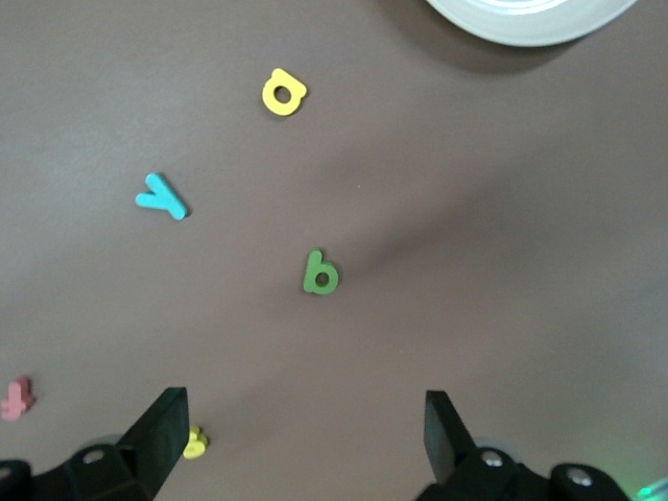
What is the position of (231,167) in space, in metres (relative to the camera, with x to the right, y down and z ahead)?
(-0.072, -0.058, 0.276)

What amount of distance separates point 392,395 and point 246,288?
152 millimetres

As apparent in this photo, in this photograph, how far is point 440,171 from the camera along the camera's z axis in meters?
0.288

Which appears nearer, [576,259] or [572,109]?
[572,109]

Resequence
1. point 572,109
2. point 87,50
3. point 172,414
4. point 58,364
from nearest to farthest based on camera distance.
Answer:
point 172,414 < point 87,50 < point 572,109 < point 58,364

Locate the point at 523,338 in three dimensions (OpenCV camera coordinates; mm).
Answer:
(155, 72, 333)

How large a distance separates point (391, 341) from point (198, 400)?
0.536 feet

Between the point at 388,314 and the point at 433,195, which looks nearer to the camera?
the point at 433,195

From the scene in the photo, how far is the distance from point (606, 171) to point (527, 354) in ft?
0.514

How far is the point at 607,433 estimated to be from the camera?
36.9 cm

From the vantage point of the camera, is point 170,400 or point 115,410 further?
point 115,410

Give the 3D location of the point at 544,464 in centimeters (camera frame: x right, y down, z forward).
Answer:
(19.4, 19.9, 37.4)

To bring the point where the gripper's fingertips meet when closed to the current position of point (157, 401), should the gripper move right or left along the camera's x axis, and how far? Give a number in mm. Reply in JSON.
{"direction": "left", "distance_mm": 50}

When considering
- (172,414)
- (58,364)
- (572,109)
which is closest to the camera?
(172,414)

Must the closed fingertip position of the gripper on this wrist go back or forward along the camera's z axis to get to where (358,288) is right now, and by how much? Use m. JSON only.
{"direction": "forward", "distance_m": 0.145}

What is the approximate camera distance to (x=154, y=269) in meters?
0.292

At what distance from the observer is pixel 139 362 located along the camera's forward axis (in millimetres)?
313

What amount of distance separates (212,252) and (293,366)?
4.42 inches

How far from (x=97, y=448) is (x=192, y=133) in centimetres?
20.9

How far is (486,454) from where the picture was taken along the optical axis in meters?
0.105

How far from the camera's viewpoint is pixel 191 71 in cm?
25.7

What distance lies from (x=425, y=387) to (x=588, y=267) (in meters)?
0.163

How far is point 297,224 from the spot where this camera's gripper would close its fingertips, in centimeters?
15.1

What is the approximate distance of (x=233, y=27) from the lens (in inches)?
9.92

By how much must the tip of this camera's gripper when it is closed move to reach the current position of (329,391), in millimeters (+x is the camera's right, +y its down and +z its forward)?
(5, 56, 169)

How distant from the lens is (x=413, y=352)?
0.329 metres

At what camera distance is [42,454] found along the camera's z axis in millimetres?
330
